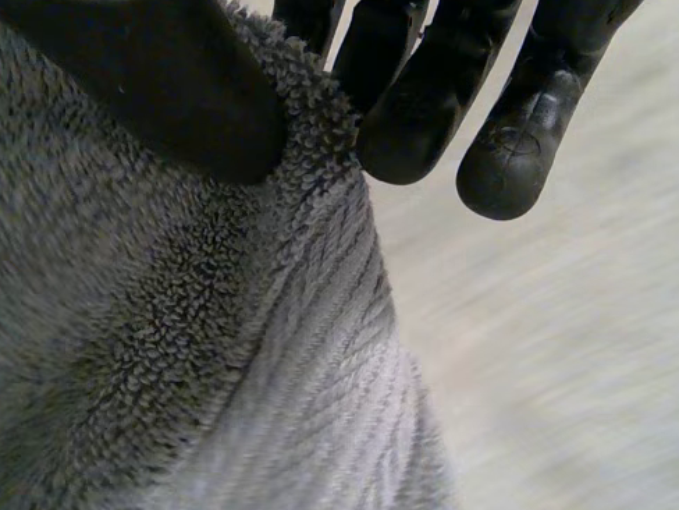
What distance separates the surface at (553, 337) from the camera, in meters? 0.528 m
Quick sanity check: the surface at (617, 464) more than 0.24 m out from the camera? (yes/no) yes
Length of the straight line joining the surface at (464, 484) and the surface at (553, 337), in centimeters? 16.5 cm
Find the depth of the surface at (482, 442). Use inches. 21.3 in
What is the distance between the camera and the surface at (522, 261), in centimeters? 53.9 cm
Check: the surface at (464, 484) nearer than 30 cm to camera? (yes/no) no
